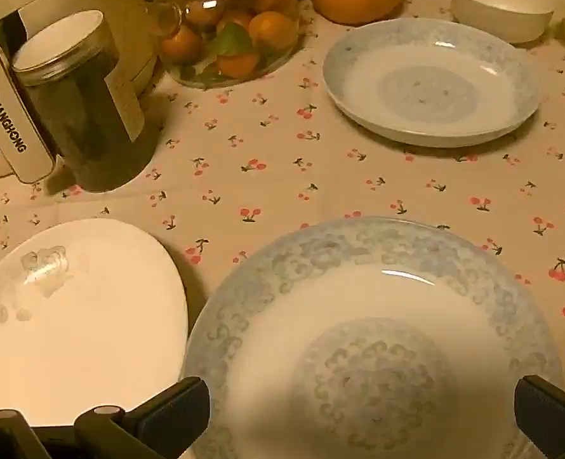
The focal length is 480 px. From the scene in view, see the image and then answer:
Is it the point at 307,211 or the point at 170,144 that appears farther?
the point at 170,144

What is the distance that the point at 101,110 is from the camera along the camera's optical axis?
0.984ft

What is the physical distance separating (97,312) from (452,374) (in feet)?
0.678

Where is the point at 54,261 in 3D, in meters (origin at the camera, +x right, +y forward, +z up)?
(-0.154, 0.291, -0.018)

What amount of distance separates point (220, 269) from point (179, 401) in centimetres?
17.1

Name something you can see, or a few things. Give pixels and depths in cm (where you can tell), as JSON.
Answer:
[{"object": "glass jar", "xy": [232, 23]}, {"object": "white plate", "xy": [67, 322], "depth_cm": 27.0}]

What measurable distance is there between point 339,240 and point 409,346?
0.224ft

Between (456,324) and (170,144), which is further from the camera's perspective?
(170,144)

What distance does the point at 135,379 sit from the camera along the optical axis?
0.784 ft

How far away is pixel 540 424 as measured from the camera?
102 millimetres

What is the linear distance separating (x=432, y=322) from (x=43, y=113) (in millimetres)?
282

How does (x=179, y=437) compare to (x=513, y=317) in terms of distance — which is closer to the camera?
(x=179, y=437)

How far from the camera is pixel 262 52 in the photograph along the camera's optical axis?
1.294 ft

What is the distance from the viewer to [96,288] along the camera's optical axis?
0.280 metres

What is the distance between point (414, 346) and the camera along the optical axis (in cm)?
22.5

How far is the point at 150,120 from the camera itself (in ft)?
1.285

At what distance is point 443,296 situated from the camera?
0.238 meters

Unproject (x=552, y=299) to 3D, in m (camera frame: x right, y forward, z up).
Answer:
(0.153, 0.236, -0.038)
